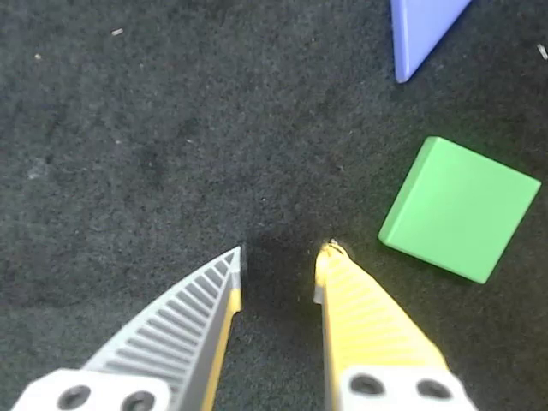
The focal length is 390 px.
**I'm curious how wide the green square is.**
My estimate is 3.9 centimeters.

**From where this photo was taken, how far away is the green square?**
12.7 centimeters, roughly.

